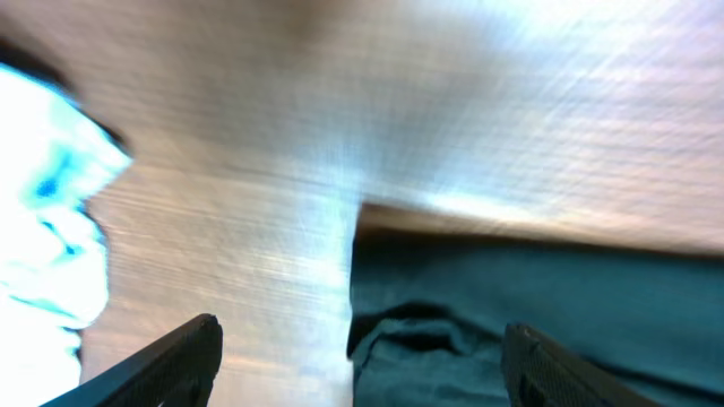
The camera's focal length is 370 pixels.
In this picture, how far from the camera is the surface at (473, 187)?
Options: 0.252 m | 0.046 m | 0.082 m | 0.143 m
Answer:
0.143 m
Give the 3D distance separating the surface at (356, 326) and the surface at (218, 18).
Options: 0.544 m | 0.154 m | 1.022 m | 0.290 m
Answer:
0.154 m
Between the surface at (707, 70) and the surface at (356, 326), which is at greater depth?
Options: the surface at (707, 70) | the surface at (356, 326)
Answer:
the surface at (356, 326)
